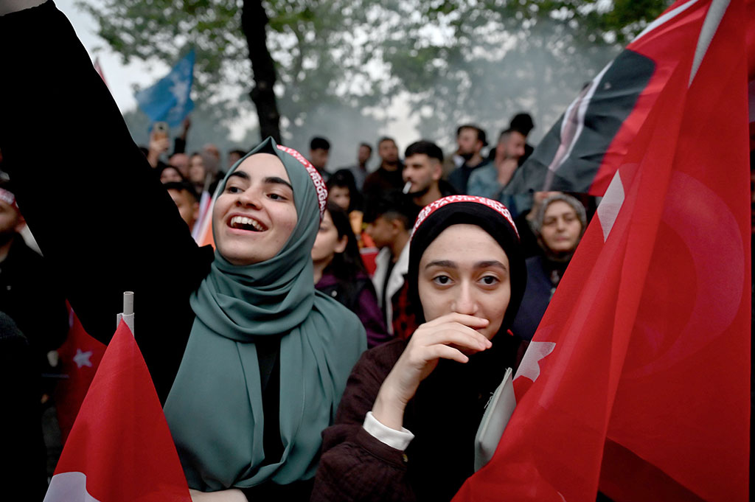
How far is it from the white shirt cuff at [387, 433] over to the flag on plastic pole at [120, 438]? I need it in inches. Leave out the unit. 13.8
Find the depth of the white shirt cuff. I need it in inches. Leave out the unit. 36.8
